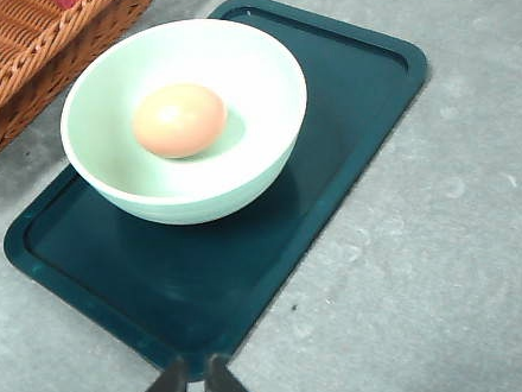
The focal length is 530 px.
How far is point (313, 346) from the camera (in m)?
0.277
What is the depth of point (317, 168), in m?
0.328
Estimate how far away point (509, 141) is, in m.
0.320
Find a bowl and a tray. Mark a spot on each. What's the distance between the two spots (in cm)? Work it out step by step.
Bowl: at (160, 187), depth ≈ 32.5 cm
Tray: at (326, 141), depth ≈ 33.6 cm
Difference in the image plane ≈ 10.7 cm
Depth difference = 33.6 - 32.5 = 1.1 cm
Total distance = √(difference in the image plane² + depth difference²) = √(10.7² + 1.1²) = 10.8 cm
